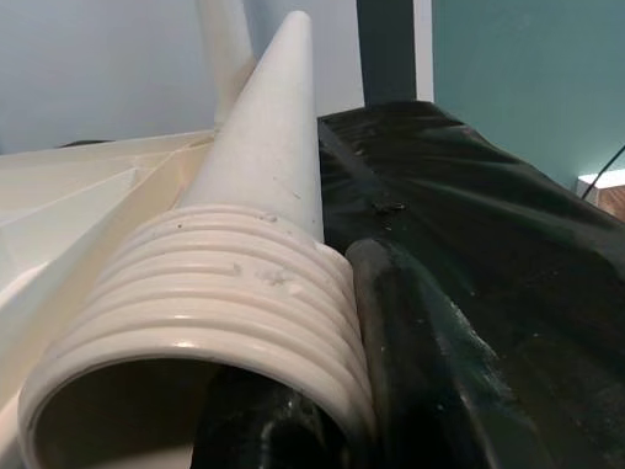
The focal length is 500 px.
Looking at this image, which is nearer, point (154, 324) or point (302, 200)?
point (154, 324)

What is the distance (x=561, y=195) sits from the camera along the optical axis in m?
0.200

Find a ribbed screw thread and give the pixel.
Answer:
[231, 305]

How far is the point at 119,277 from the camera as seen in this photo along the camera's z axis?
0.212 ft

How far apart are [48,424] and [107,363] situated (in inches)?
0.68

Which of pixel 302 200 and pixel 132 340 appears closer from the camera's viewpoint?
pixel 132 340

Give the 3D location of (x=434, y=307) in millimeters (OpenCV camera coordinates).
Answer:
(16, 9, 64)

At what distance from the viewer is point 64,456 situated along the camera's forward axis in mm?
68

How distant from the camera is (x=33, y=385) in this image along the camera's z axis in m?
0.060

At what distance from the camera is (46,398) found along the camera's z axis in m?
0.060

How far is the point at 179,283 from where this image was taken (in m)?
0.061

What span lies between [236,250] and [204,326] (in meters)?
0.014

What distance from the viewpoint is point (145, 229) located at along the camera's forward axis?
7.3cm

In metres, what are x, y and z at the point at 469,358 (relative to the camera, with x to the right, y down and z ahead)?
(0.018, 0.014, 0.058)

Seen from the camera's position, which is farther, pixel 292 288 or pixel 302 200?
pixel 302 200

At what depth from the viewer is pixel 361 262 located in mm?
79

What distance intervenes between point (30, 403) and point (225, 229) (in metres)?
0.033
